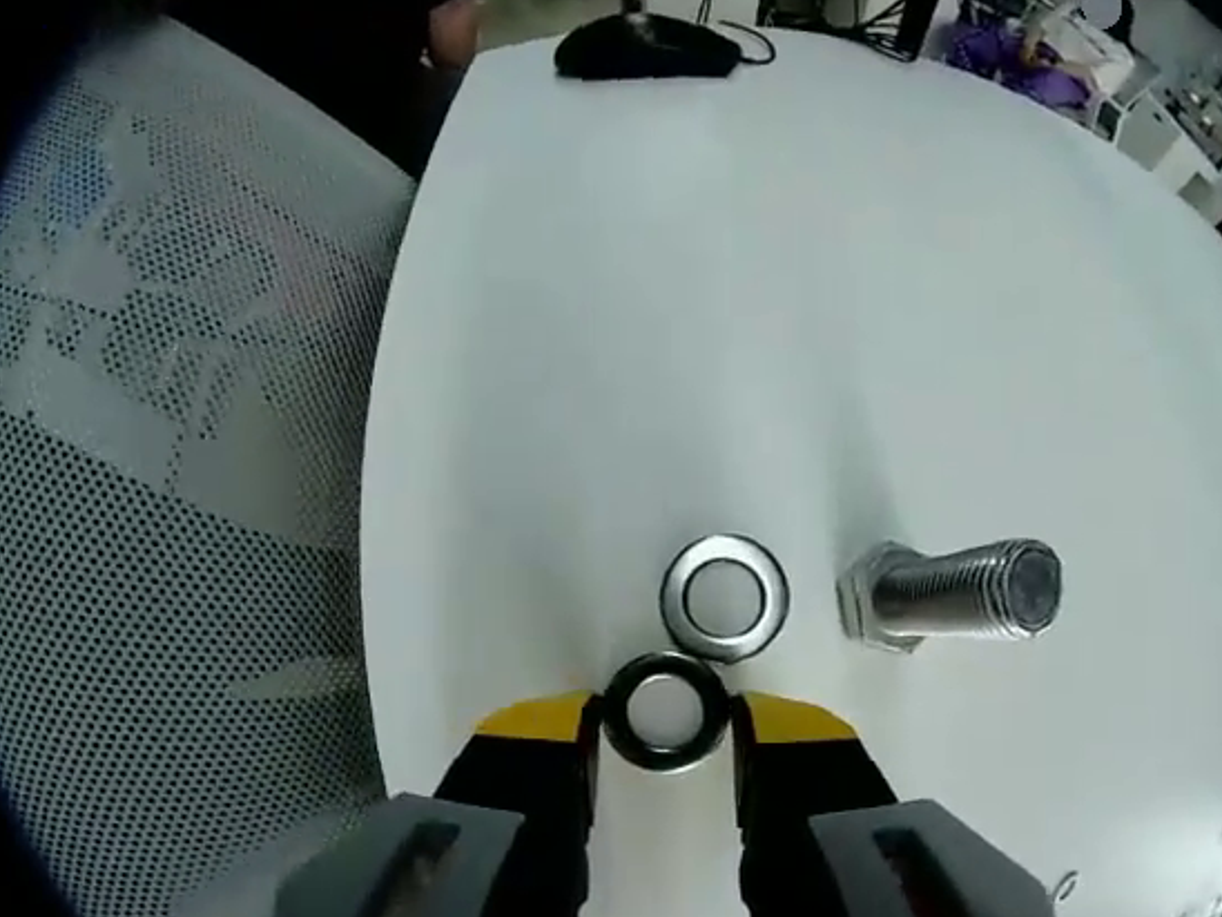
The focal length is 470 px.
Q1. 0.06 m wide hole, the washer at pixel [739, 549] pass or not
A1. yes

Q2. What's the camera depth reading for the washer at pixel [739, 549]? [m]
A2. 0.134 m

